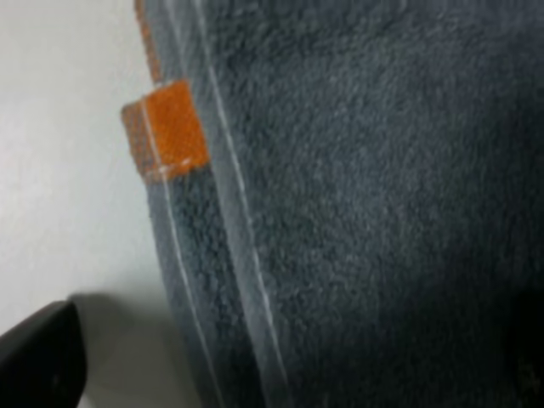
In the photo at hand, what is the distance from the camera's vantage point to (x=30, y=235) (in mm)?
108

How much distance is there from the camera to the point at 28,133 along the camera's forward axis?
10.8 cm

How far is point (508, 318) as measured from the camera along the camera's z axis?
0.10 metres

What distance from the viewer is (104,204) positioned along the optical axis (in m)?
0.11

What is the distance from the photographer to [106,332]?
106mm

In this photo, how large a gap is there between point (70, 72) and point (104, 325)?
0.05 m

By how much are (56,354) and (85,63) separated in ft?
0.19

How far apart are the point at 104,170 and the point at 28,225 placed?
1.9 cm

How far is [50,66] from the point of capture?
0.353 ft

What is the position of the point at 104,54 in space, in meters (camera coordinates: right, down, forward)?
(-0.036, -0.031, 0.108)

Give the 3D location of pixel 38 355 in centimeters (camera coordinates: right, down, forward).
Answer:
(-4.1, 2.6, 9.0)

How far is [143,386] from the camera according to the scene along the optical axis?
111 mm

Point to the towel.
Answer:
(358, 171)

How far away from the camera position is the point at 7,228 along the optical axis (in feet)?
0.35

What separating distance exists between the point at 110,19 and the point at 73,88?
0.02m
